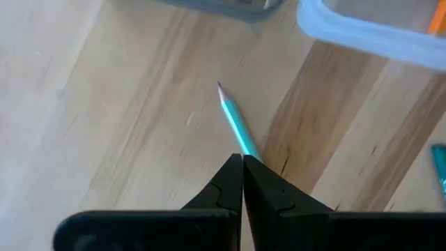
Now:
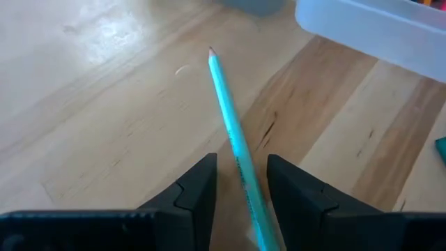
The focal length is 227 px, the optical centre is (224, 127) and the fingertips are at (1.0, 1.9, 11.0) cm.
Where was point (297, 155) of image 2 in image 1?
[309, 185]
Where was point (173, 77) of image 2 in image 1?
[187, 129]
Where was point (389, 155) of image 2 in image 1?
[387, 167]
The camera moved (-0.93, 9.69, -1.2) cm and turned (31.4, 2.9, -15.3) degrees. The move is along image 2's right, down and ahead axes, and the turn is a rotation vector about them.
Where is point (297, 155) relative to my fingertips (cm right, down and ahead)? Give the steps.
In image 1: (309, 185)
Lens distortion: small
With the camera's turn undone = (309, 185) rotated by (-31.4, -2.9, 15.3) degrees = (282, 388)
Disparity in y = 388 - 155 = 233 px
Pixels from centre = 388 - 127 = 261 px
Depth = (focal length * move down - pixels from centre * move ahead) / disparity = (227 * 9.69 - 261 * (-1.2)) / 233 = (2199.63 - (-313.2)) / 233 = 2512.83 / 233 = 10.8 cm
Right of the camera = (x - centre x) * depth / focal length = (297 - 224) * 10.8 / 227 = 3.5 cm
Down from the camera = (y - centre y) * depth / focal length = (155 - 127) * 10.8 / 227 = 1.3 cm
From the fingertips = (right, down, depth) - fingertips = (3.5, 1.3, 10.8) - (1.0, 1.9, 11.0) = (2.5, -0.6, -0.2) cm
Between the fingers? maybe
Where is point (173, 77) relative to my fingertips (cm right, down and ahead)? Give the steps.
In image 1: (187, 129)
Lens distortion: small
With the camera's turn undone = (187, 129) rotated by (-31.4, -2.9, 15.3) degrees = (150, 253)
Disparity in y = 253 - 77 = 176 px
Pixels from centre = 253 - 127 = 126 px
Depth = (focal length * move down - pixels from centre * move ahead) / disparity = (227 * 9.69 - 126 * (-1.2)) / 176 = (2199.63 - (-151.2)) / 176 = 2350.83 / 176 = 13.4 cm
Right of the camera = (x - centre x) * depth / focal length = (173 - 224) * 13.4 / 227 = -3.0 cm
Down from the camera = (y - centre y) * depth / focal length = (77 - 127) * 13.4 / 227 = -3.0 cm
From the fingertips = (right, down, depth) - fingertips = (-3.0, -3.0, 13.4) - (1.0, 1.9, 11.0) = (-4.0, -4.9, 2.4) cm
Between the fingers? no
